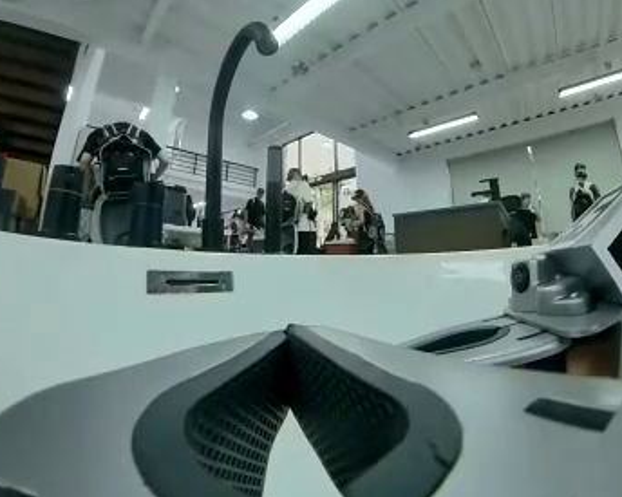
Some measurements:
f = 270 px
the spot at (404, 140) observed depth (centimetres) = 504.4
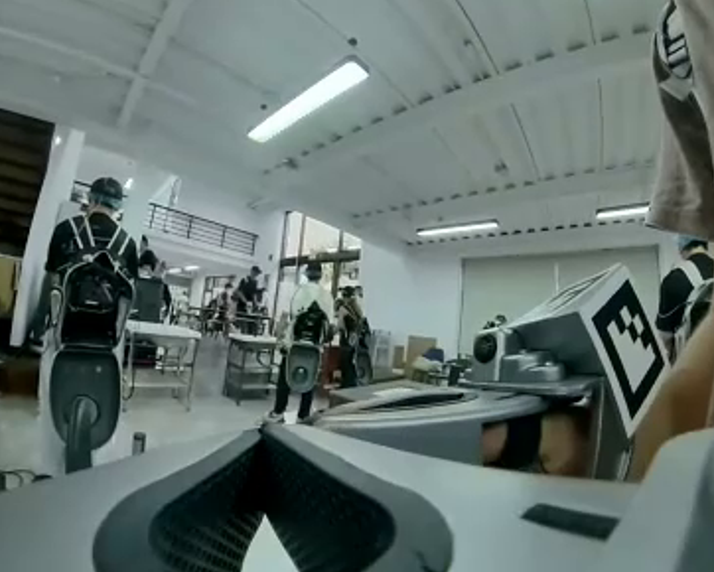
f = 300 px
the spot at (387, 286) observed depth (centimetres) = 649.7
